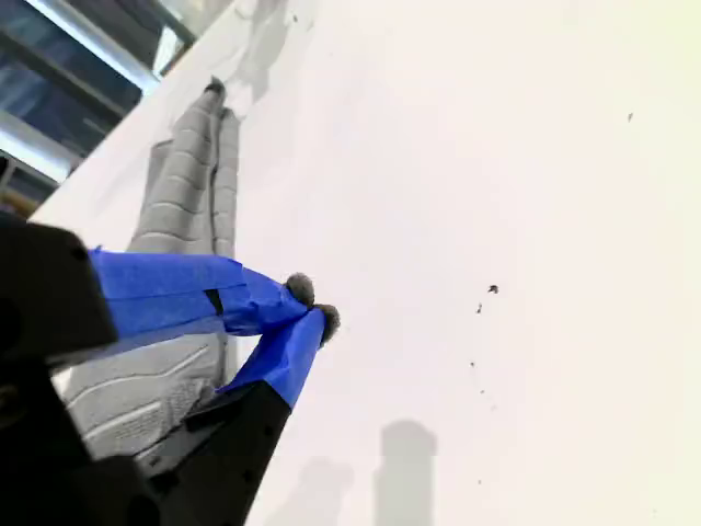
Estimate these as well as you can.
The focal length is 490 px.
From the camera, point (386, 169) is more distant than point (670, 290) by 3.9 inches.
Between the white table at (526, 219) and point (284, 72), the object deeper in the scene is point (284, 72).
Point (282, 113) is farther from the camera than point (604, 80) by 5.5 inches.
